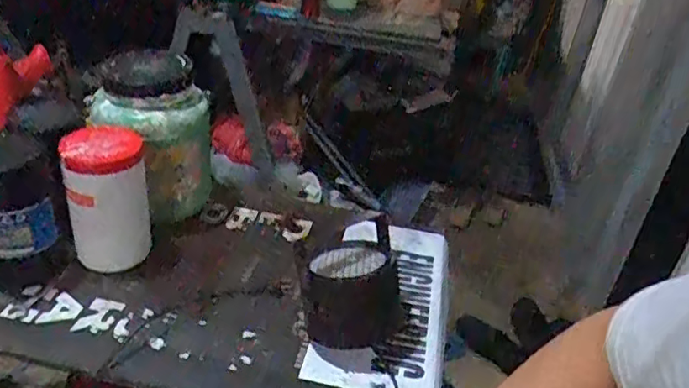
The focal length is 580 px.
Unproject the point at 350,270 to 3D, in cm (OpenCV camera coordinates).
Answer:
(0.7, 8.6, 65.0)

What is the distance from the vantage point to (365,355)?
0.67 metres

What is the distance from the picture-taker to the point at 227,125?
89.98 inches

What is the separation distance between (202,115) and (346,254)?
0.30m

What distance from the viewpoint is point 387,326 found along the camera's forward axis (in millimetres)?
713

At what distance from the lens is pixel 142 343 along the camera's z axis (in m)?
0.67

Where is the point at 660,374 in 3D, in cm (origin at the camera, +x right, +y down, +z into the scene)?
(18.3, 10.5, 33.3)

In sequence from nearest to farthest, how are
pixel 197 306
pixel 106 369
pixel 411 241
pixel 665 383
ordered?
1. pixel 665 383
2. pixel 106 369
3. pixel 197 306
4. pixel 411 241

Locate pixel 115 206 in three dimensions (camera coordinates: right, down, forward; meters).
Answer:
(-0.282, 0.015, 0.707)

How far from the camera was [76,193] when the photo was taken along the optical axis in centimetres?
69.4

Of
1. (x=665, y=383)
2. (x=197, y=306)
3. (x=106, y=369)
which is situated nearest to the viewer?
(x=665, y=383)

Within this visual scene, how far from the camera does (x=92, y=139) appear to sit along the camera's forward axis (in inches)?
28.10

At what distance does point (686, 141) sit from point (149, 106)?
610 millimetres

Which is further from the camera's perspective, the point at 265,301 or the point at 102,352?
the point at 265,301

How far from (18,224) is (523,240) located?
0.57 metres

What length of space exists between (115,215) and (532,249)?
0.49 metres

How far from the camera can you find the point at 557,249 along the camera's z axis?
0.59 metres

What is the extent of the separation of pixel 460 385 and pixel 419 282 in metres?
0.17

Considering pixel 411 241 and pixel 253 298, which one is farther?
pixel 411 241

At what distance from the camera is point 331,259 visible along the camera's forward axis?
666mm

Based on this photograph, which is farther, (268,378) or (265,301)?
(265,301)

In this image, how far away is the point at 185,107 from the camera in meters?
0.77

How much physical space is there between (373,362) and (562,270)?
0.770 feet
